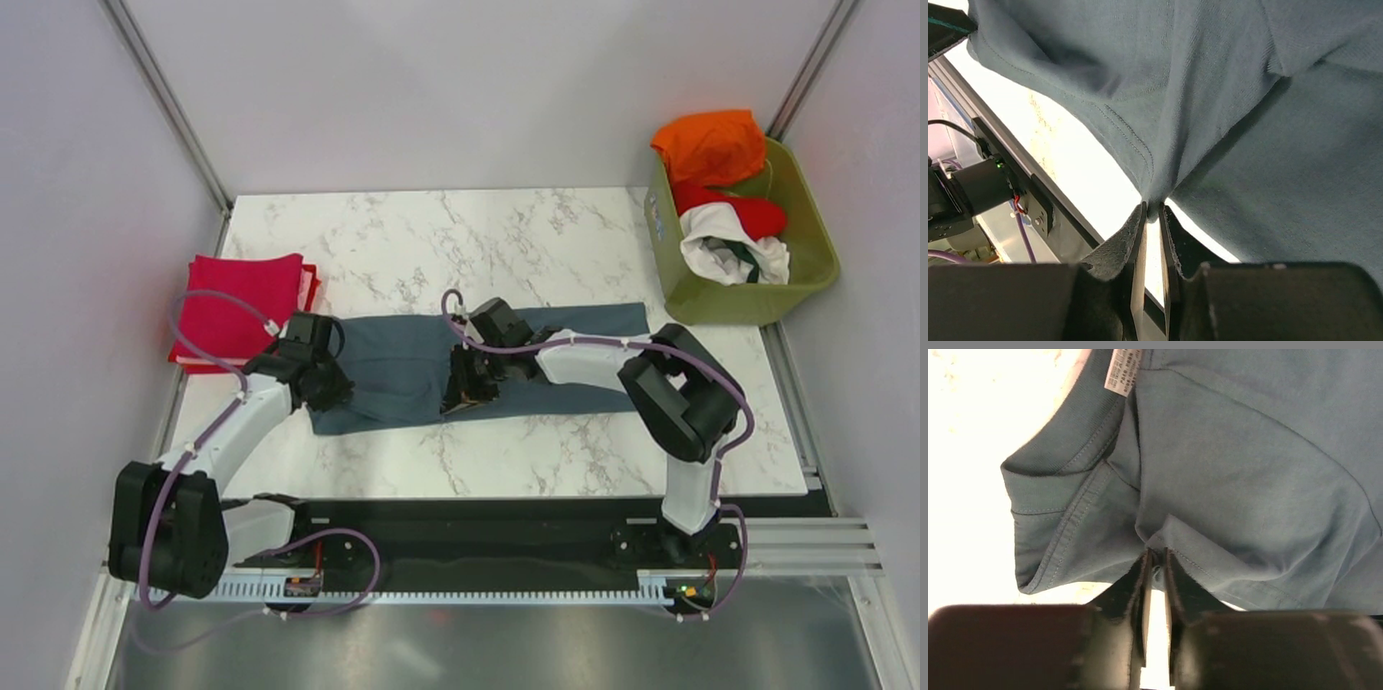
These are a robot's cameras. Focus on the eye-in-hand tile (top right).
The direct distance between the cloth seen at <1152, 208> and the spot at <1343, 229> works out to 8.7 cm.
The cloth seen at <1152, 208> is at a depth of 15.3 cm.
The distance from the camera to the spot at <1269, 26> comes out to 9.3 cm.
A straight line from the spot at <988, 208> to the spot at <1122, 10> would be 33.2 cm long.
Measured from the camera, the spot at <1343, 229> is 11.3 cm away.
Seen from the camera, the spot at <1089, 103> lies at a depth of 18.3 cm.
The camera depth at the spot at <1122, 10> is 13.6 cm.
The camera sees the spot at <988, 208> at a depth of 36.9 cm.
